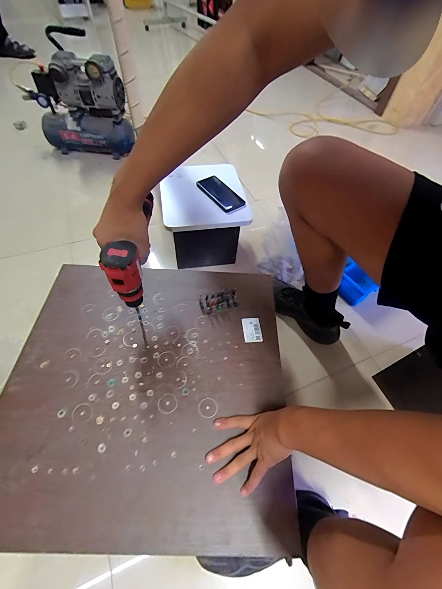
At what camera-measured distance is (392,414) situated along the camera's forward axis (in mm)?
251

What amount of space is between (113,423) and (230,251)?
0.65m

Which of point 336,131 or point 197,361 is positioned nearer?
point 197,361

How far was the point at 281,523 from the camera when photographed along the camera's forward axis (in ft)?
1.35

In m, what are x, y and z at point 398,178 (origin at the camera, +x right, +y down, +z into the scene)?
(0.279, -0.183, 0.415)

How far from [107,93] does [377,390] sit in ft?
5.01

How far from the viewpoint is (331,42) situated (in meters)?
0.29

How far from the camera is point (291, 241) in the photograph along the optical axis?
853 millimetres

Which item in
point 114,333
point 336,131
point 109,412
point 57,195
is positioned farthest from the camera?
point 336,131

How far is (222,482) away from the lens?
1.437ft

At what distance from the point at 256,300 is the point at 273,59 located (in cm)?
44.6

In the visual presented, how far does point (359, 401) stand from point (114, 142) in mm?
1489

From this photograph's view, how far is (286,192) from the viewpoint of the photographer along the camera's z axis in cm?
49.8

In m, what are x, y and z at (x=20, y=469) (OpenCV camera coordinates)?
(-0.331, 0.291, 0.437)

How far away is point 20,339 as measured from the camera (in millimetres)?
786

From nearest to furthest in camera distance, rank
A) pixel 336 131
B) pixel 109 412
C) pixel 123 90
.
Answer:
pixel 109 412
pixel 123 90
pixel 336 131

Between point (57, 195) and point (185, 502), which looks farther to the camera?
point (57, 195)

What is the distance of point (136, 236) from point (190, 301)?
0.24 meters

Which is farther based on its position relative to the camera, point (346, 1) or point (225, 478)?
point (225, 478)

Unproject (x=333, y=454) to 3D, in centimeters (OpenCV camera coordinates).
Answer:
(12.5, 17.7, 29.1)

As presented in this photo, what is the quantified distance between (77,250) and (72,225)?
1.719ft

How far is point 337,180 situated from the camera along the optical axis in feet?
1.45

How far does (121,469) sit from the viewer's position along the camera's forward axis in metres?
0.44
